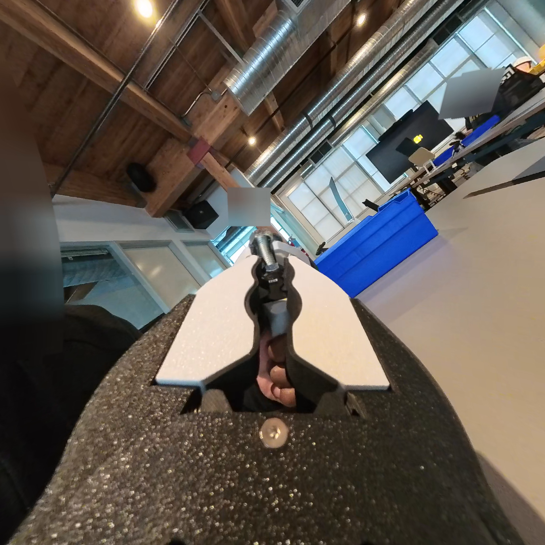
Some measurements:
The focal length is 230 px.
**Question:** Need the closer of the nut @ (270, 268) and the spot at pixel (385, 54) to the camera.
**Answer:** The nut @ (270, 268)

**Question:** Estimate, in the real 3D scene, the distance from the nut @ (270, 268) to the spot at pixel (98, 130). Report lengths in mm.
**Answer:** 3420 millimeters

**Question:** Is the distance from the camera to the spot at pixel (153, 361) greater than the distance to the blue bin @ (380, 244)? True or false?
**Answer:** False

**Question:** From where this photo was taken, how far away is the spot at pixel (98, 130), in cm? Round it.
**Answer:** 251 centimeters

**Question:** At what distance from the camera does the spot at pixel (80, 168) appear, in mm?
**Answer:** 2696 millimeters

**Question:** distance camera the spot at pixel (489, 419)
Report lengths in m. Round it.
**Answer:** 0.12 meters

